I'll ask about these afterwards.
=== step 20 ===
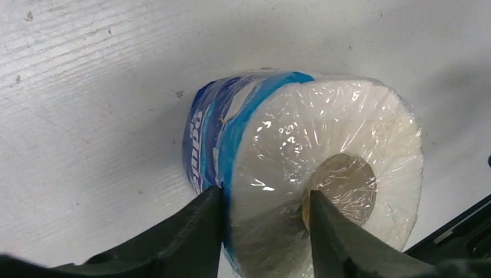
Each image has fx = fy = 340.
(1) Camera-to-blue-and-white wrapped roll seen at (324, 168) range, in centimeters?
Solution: The depth is 13.7 cm.
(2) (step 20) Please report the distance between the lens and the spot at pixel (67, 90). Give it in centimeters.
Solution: Roughly 20.6 cm.
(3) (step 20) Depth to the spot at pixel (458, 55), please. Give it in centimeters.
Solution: The spot at pixel (458, 55) sits about 29.1 cm away.
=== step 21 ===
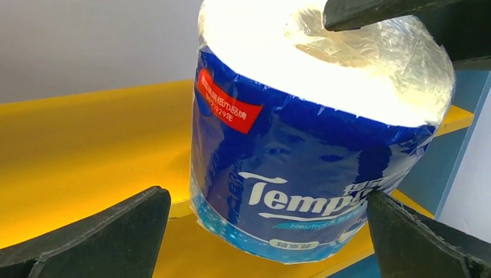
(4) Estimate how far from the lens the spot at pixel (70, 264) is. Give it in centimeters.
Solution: It's 8.4 cm away.
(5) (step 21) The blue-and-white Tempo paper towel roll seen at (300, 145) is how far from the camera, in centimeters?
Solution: The camera is 10.5 cm from the blue-and-white Tempo paper towel roll seen at (300, 145).
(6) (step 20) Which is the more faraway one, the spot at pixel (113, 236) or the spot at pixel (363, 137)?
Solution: It would be the spot at pixel (113, 236).
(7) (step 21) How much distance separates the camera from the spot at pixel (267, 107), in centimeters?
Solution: Looks like 10.1 cm.
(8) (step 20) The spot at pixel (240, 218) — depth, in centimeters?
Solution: Approximately 13.1 cm.
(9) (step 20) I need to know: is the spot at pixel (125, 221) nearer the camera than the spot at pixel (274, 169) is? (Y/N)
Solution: N.
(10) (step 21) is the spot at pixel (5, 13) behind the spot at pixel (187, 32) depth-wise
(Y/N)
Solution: N.
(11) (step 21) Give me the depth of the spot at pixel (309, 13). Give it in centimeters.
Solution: Around 12.5 cm.
